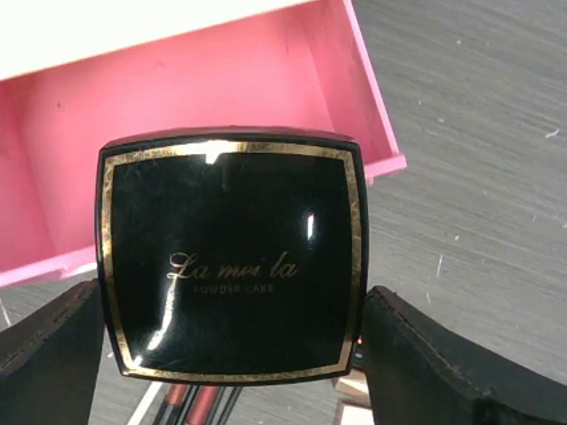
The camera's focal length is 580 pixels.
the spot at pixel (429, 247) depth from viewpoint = 448 millimetres
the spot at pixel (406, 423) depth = 106 millimetres
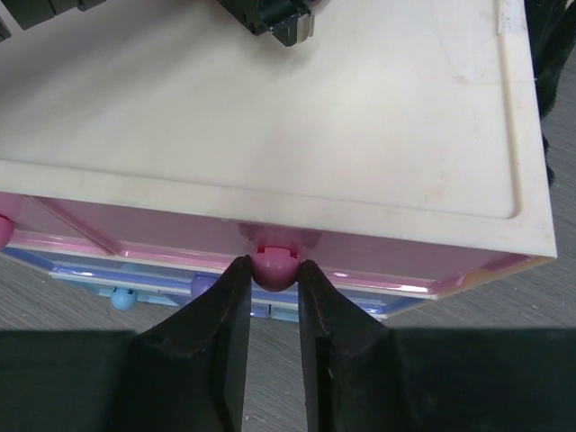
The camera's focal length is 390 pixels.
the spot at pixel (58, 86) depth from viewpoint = 122 millimetres
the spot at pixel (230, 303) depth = 99 millimetres
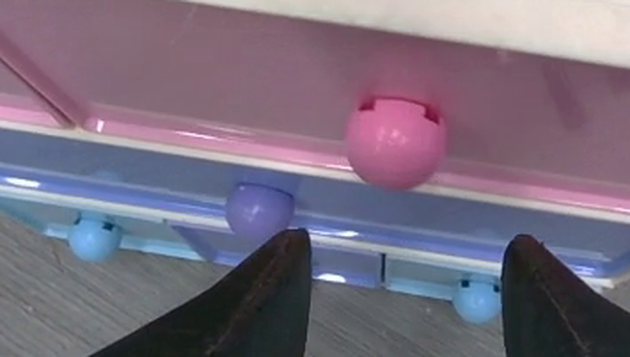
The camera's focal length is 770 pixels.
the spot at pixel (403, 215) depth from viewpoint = 201 millimetres
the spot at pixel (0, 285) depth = 346 millimetres
